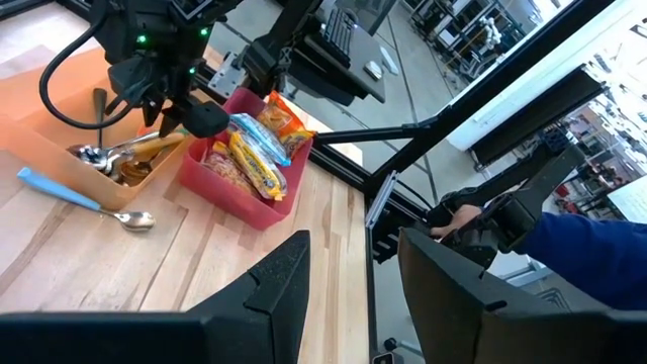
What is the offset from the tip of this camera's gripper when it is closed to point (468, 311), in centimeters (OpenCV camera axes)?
(1.8, 0.6, -4.6)

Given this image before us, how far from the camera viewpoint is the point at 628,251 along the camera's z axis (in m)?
0.495

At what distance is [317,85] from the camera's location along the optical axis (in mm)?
1882

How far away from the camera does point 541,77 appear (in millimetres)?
3984

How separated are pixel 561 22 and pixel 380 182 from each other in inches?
18.12

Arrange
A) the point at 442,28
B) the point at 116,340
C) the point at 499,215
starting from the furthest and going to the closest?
1. the point at 442,28
2. the point at 499,215
3. the point at 116,340

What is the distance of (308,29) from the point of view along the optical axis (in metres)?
1.043

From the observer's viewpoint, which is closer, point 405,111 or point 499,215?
point 499,215

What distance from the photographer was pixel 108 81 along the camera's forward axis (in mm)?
543

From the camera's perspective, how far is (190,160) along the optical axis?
471 millimetres

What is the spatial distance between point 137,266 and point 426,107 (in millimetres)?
4445

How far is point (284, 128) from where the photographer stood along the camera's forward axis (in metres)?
0.625

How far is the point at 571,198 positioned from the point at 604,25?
2176mm

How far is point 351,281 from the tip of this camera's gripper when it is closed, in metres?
0.544

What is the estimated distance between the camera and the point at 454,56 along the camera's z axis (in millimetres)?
5325

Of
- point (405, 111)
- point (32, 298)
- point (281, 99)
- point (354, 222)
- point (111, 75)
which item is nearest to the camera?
point (32, 298)

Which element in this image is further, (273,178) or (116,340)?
(273,178)

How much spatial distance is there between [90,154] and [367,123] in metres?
2.849

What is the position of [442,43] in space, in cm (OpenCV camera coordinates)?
(191.4, -232.7, 537.0)

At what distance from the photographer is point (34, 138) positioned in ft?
1.195

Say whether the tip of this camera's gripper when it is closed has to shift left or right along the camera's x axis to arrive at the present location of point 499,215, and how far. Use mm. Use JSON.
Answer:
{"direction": "right", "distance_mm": 265}

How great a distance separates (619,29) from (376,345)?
4.598 m

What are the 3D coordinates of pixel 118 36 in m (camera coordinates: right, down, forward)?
(-0.218, -0.156, 0.340)

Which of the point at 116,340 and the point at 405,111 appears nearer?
the point at 116,340

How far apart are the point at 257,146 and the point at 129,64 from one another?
0.228m

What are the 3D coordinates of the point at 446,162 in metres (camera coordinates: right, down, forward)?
(1.543, -0.293, 4.203)

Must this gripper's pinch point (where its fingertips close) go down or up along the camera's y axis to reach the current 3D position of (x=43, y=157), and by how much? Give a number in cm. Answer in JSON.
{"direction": "up", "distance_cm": 5.2}
